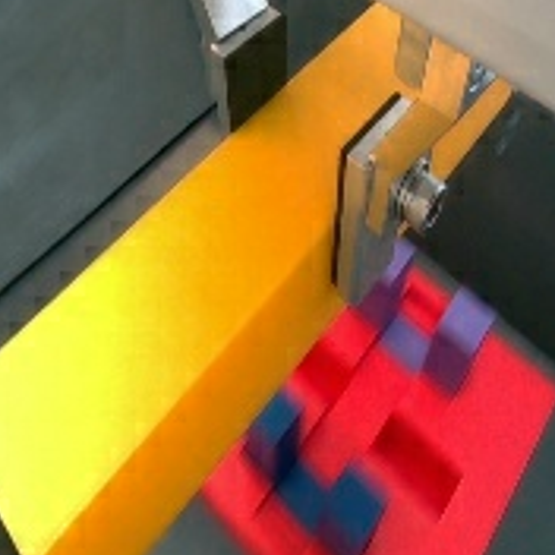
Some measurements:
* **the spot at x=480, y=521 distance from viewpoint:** 339 millimetres
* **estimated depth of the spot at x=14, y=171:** 503 millimetres
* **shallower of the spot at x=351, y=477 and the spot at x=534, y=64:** the spot at x=534, y=64
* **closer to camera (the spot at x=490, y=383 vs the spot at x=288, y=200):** the spot at x=288, y=200
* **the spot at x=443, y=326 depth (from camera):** 351 millimetres
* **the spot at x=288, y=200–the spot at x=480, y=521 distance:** 284 millimetres
